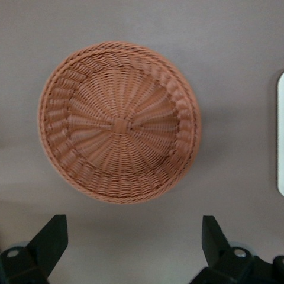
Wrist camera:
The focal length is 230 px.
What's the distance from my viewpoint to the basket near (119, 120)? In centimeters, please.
44.5cm.
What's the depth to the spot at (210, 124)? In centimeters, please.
44.1cm.
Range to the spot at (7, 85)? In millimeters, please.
464mm.
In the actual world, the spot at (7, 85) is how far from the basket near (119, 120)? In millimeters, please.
233mm.
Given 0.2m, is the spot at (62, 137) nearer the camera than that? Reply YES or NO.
NO.
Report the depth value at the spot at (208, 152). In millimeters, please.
457mm.
